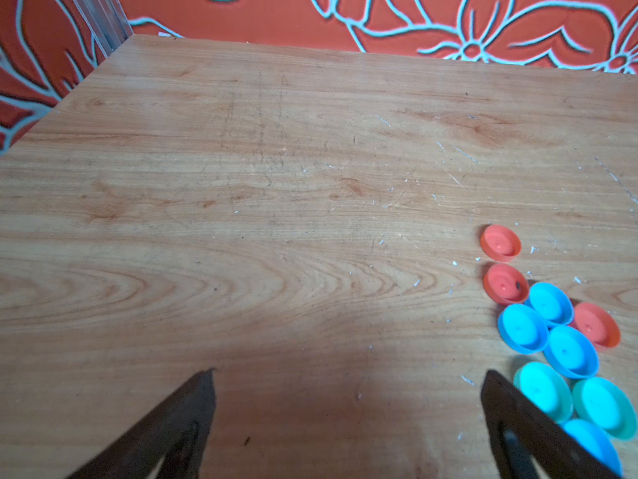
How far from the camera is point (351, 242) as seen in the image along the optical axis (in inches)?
7.58

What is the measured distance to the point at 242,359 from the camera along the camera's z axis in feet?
0.503

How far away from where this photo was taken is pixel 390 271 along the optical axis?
179 millimetres

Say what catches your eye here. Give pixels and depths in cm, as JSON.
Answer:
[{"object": "teal cap", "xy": [544, 391], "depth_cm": 13.3}]

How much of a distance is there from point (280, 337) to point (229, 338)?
0.029 metres

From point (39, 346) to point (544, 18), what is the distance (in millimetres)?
592

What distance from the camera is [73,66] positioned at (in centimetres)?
36.2

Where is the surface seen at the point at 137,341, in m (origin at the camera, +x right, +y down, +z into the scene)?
(-0.100, 0.053, 0.162)

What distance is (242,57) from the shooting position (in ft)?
1.180

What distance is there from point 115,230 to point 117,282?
4.2 centimetres

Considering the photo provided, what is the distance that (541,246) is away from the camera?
0.612 ft

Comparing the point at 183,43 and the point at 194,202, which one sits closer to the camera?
the point at 194,202

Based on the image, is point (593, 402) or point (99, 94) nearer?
point (593, 402)

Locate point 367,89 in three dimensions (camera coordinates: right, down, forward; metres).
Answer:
(0.059, -0.168, 0.313)

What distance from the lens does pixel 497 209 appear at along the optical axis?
0.207 metres

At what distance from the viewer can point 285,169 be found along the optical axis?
0.775 feet

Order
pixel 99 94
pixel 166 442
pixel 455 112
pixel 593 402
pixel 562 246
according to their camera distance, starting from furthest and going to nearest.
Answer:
pixel 99 94, pixel 455 112, pixel 562 246, pixel 593 402, pixel 166 442

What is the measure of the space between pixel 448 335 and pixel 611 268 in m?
0.141
